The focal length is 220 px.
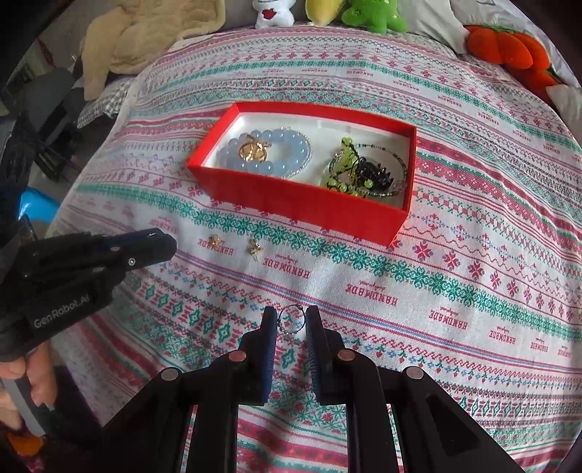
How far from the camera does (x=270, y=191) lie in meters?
0.166

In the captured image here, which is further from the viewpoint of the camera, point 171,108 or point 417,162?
point 171,108

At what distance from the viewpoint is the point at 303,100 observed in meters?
0.233

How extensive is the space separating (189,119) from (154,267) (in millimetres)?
221

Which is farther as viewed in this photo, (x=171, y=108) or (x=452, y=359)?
(x=171, y=108)

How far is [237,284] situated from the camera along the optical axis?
0.185 m

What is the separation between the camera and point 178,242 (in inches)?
8.06

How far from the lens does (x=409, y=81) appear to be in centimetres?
22.7

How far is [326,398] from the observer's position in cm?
6.5

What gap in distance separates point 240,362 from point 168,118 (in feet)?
1.286

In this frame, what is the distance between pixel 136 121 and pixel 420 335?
0.532m

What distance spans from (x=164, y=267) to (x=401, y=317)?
0.218 m

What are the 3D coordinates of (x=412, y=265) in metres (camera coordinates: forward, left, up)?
(0.164, -0.099, -0.008)

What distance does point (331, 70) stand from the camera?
25.6 centimetres

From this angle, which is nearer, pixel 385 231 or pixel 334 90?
pixel 385 231

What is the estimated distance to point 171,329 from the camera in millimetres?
171

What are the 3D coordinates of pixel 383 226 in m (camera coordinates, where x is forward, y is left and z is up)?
(0.150, -0.065, 0.021)
